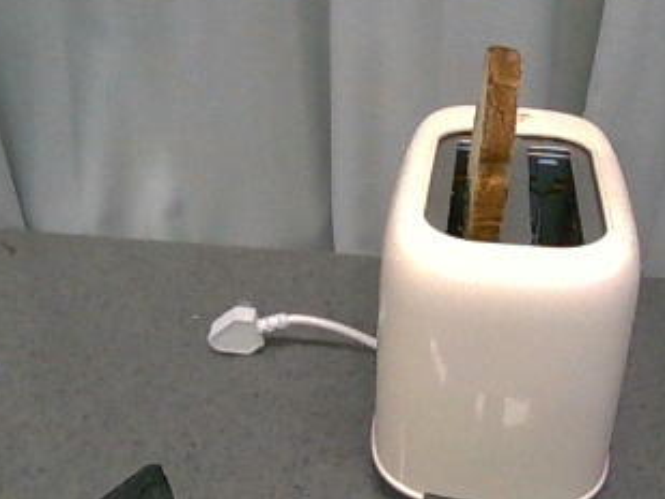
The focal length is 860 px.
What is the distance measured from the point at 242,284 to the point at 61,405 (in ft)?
0.583

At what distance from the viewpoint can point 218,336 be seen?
607 millimetres

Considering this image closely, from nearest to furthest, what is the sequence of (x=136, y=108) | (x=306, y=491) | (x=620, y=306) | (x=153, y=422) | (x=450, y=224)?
(x=620, y=306)
(x=450, y=224)
(x=306, y=491)
(x=153, y=422)
(x=136, y=108)

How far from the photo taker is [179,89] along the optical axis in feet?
2.315

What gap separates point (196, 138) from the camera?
72.4 centimetres

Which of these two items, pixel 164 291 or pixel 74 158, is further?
pixel 74 158

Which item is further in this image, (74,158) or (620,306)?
(74,158)

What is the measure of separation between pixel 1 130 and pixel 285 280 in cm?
27.0

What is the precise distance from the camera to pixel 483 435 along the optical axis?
1.381 ft

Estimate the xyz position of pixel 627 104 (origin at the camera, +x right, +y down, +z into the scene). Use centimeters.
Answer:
(21.9, -10.8, 62.8)

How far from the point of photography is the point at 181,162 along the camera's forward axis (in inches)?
29.09

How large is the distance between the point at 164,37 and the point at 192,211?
14.5cm

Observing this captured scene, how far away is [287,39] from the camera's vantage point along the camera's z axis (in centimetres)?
67.0

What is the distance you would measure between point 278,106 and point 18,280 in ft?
0.808

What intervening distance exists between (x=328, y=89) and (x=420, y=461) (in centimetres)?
34.5

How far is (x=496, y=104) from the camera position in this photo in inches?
15.67

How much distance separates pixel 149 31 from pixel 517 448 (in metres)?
0.442

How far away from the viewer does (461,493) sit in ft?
1.446

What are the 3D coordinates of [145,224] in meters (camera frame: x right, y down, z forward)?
(-0.159, -0.019, 0.775)

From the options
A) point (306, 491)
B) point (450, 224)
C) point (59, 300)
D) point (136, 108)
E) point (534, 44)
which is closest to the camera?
point (450, 224)

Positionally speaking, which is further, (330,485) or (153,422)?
(153,422)

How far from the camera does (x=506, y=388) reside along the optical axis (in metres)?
0.406

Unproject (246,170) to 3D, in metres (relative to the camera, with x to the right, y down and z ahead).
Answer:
(-0.068, -0.063, 0.729)
